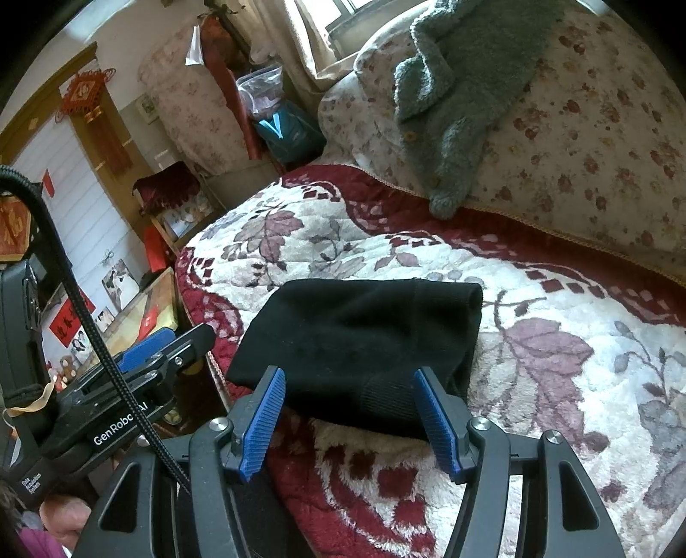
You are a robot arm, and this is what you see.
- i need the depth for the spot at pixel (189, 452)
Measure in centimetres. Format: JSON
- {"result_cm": 6.2}
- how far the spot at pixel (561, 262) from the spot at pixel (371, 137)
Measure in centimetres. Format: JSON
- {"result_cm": 53.6}
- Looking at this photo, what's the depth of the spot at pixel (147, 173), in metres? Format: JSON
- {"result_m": 1.256}
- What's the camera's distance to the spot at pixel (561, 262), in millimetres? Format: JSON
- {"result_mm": 269}
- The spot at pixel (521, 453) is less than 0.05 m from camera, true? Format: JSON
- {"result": false}
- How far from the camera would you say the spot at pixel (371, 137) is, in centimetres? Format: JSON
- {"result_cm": 58.0}
